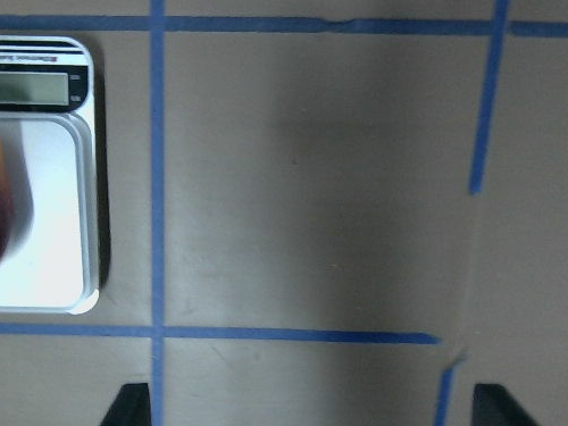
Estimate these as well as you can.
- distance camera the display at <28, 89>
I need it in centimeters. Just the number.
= 37.0
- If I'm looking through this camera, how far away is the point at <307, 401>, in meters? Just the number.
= 0.439
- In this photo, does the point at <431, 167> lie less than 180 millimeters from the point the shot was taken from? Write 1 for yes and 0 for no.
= 0
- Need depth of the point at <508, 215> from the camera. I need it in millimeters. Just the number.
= 418
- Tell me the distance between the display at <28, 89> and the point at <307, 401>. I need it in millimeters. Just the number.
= 327
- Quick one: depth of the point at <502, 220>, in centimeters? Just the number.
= 41.8
